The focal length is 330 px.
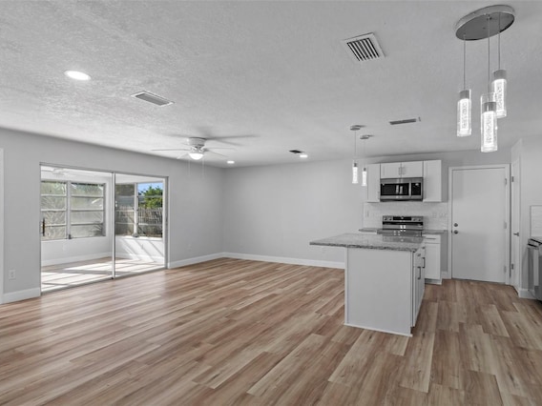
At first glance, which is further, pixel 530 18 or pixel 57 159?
pixel 57 159

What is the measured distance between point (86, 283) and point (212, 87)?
15.2ft

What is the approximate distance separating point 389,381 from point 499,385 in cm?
81

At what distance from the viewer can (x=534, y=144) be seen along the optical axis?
4.58 m

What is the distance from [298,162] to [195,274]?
339 cm

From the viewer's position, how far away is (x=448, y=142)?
5.15 meters

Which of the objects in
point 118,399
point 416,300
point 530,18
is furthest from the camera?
point 416,300

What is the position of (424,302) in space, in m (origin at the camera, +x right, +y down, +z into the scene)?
(2.17, 1.41, 4.54)

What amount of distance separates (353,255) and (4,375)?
10.8 ft

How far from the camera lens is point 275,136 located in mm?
4872

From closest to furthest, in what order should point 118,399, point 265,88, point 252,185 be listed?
point 118,399, point 265,88, point 252,185

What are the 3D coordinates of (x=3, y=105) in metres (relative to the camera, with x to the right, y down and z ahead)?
(-2.78, -1.02, 3.51)

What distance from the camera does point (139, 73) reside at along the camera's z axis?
265 cm

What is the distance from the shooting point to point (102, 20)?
1.88 metres

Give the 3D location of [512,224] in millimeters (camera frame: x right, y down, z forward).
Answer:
(4057, 359, 5319)

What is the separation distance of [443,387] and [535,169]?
12.6ft

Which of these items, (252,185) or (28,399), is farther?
(252,185)

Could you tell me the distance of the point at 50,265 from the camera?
7.65 metres

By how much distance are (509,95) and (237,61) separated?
8.34 ft

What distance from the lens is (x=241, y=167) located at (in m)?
8.46

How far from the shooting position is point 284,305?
4453mm

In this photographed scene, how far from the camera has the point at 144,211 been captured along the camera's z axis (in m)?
7.84

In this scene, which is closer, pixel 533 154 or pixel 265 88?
pixel 265 88
